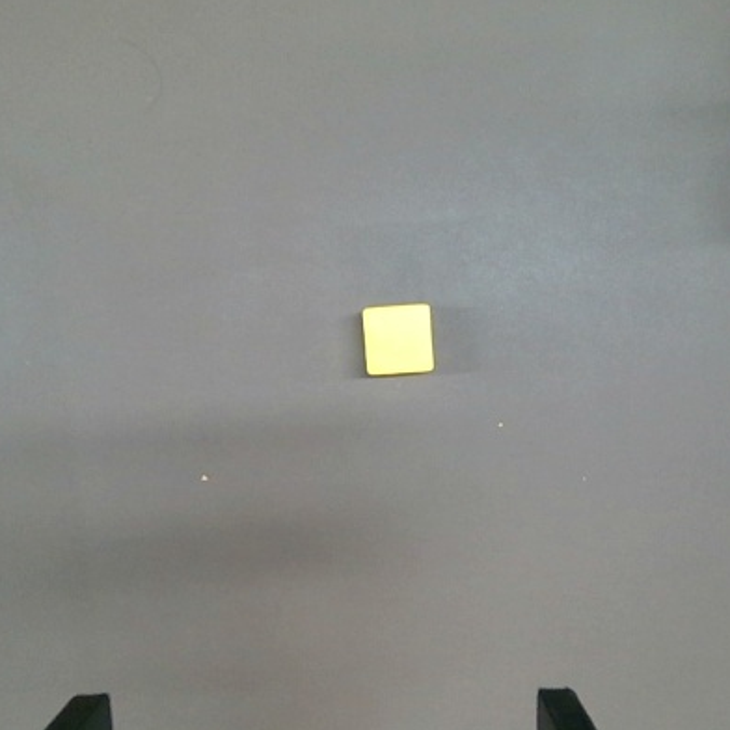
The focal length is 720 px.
Give your best guess for how wide the small bright-yellow cube near 399,347 is. [inches] Return JSON. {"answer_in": 1.9}
Can you tell how far the small bright-yellow cube near 399,347 is from the camera, in inches? Return JSON. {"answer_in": 21.0}
